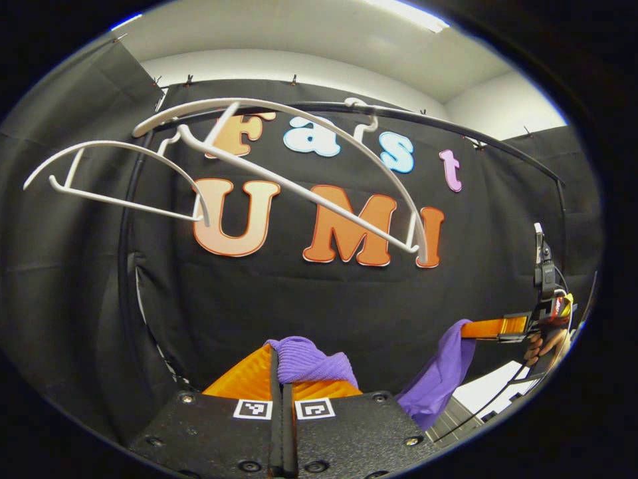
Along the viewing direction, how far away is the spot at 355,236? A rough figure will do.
approx. 77 cm
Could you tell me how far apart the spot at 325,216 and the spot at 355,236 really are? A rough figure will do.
approx. 14 cm
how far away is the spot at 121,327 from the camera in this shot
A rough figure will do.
approx. 43 cm
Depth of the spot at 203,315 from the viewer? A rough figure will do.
approx. 66 cm
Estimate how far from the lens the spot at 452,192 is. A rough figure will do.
approx. 86 cm
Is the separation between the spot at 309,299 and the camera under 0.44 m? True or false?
false
